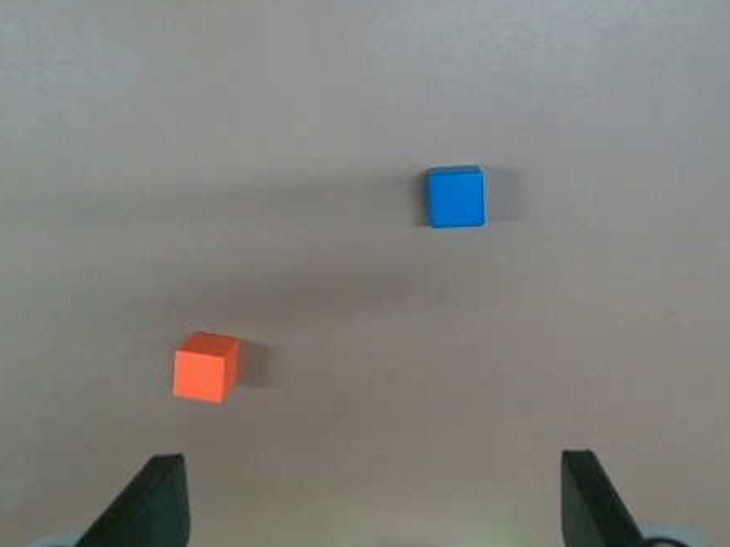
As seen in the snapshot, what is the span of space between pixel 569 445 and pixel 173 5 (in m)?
0.595

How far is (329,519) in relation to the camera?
2.425 ft

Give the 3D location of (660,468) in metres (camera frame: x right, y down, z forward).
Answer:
(0.317, 0.210, 0.672)

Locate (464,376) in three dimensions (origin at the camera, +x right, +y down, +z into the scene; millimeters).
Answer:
(105, 107, 667)

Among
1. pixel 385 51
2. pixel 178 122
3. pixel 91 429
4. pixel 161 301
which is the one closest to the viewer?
pixel 385 51

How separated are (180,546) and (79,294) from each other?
595mm

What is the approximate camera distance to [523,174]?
598 mm

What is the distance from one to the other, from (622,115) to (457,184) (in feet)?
0.563

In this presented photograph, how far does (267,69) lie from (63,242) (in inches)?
11.02

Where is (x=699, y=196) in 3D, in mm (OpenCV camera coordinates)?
(321, -74, 582)

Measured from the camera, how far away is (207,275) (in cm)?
66.8

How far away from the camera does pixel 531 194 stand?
1.975 ft

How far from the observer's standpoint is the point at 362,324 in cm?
66.3

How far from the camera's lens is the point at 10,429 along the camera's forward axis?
2.468 feet

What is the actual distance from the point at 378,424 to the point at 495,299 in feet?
0.614

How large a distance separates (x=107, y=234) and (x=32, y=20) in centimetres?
21.5

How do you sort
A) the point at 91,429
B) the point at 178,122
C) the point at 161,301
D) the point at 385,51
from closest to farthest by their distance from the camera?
the point at 385,51 < the point at 178,122 < the point at 161,301 < the point at 91,429

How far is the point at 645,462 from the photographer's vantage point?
2.205 ft

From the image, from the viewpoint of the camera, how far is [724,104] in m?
0.555

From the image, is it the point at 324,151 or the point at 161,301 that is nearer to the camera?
the point at 324,151

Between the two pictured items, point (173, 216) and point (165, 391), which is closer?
point (173, 216)

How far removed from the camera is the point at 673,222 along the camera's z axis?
1.945 feet

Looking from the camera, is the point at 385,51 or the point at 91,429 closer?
the point at 385,51
